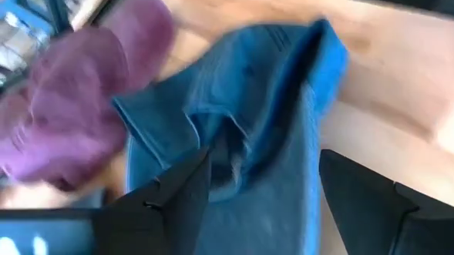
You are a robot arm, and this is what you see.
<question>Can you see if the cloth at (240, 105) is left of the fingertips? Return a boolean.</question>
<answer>True</answer>
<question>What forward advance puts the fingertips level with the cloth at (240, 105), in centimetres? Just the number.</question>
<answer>8.8</answer>
